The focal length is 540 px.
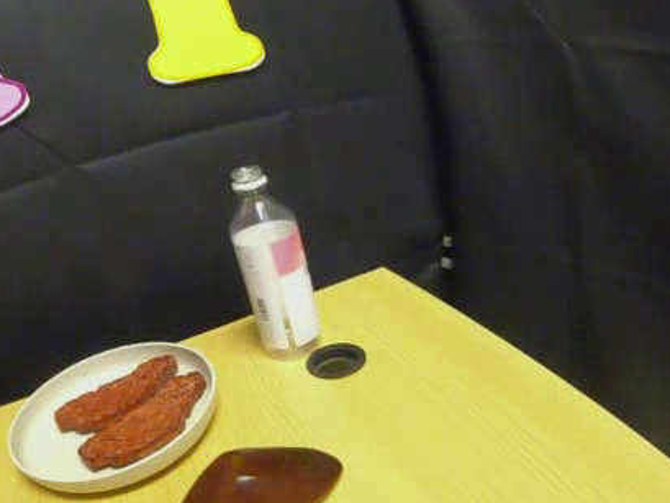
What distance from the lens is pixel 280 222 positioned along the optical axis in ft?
1.43

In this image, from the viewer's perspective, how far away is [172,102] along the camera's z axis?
1.972 feet

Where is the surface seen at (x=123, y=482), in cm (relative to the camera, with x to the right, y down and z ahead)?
(-14.6, 18.9, 32.1)

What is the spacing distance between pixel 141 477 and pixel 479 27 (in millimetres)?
743

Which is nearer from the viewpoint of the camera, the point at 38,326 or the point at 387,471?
the point at 387,471

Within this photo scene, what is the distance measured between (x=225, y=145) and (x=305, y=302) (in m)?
0.30

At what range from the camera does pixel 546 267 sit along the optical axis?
74.1 cm

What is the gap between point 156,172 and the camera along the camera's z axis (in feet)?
2.00

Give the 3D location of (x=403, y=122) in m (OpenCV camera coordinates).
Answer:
(0.114, -0.221, 0.776)

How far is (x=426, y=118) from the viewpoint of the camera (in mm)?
797

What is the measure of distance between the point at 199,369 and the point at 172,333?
231 millimetres

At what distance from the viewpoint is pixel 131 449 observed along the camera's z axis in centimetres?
35.1

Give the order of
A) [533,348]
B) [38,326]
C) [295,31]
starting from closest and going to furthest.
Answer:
[38,326] → [295,31] → [533,348]

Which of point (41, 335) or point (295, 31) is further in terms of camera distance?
point (295, 31)

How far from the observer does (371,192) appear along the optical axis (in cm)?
77.2

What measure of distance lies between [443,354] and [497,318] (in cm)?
43.2

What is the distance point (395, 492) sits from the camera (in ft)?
0.98

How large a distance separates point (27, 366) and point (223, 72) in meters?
0.50

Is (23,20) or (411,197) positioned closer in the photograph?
(23,20)

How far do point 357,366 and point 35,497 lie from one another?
0.30 m

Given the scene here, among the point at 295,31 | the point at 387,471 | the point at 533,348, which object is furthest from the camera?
the point at 533,348

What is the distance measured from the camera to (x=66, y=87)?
1.747ft

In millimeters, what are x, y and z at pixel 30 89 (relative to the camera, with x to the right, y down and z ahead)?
(-327, -232, 511)
